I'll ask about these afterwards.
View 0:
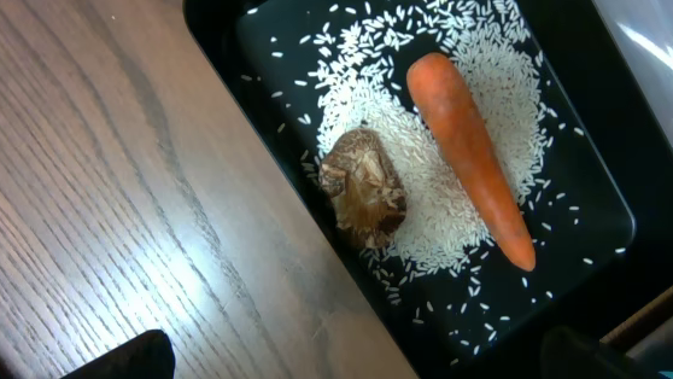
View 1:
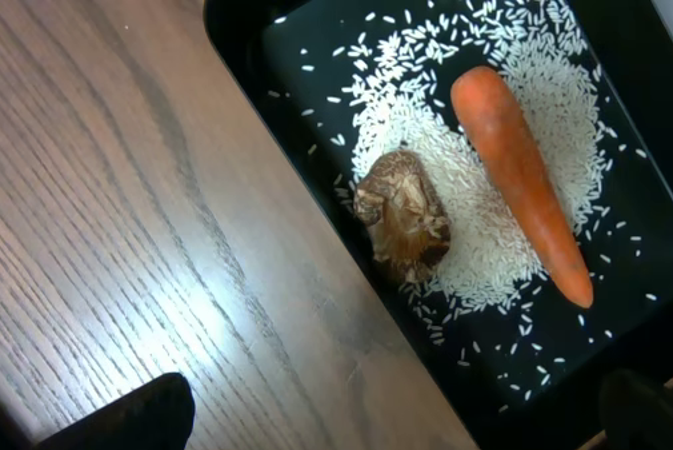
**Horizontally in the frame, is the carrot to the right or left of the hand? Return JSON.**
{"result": "right"}

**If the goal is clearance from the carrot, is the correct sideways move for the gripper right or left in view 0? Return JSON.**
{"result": "left"}

